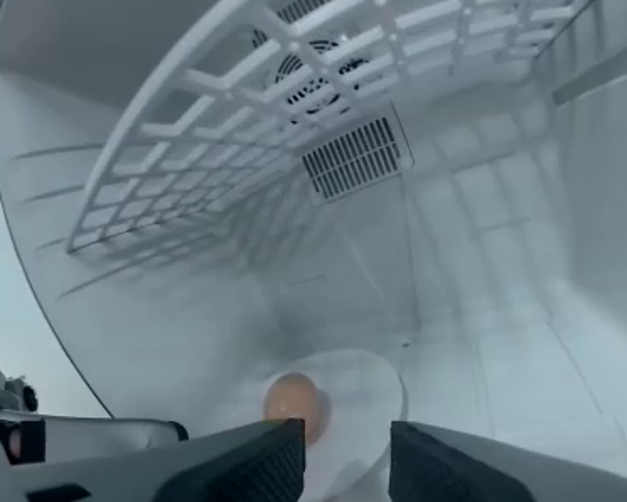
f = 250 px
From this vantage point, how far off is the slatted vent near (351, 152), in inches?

9.2 in.

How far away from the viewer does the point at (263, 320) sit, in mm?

316 mm.

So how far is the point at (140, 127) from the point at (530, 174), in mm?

261 mm.

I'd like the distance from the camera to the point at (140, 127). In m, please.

0.101 m.

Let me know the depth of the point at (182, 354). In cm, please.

22.0 cm.

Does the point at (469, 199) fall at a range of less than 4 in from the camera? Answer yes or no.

No.

